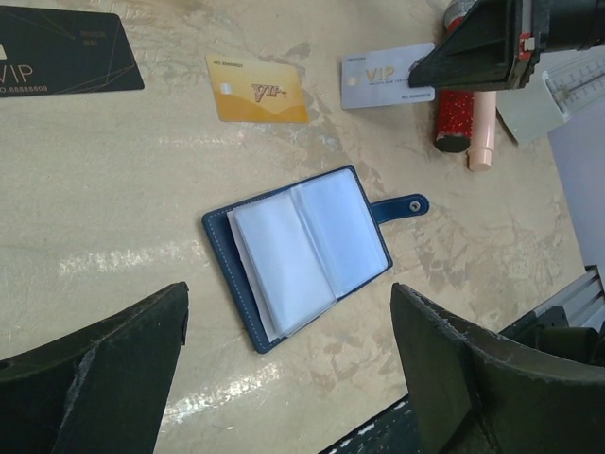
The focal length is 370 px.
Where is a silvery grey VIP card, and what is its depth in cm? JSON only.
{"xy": [374, 76], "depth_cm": 34.6}
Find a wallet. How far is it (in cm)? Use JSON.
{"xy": [301, 245], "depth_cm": 28.1}
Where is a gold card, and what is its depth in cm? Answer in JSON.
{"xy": [252, 90], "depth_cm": 29.6}
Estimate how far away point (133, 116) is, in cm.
23.7
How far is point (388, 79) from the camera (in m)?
0.341
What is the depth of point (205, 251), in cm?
24.9
